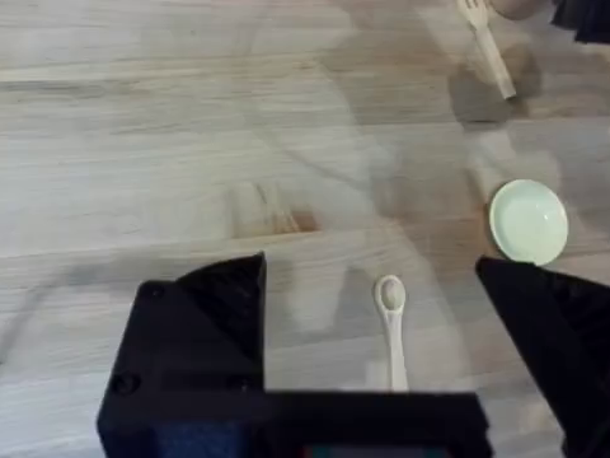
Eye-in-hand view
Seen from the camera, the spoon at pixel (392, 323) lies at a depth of 39.8 centimeters.
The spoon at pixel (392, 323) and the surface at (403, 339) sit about 1.7 centimeters from each other.
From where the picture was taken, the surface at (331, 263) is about 39.4 centimeters away.
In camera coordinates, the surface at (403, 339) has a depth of 40.1 centimeters.
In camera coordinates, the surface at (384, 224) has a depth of 41.3 centimeters.
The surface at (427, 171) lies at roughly 43.2 centimeters from the camera.
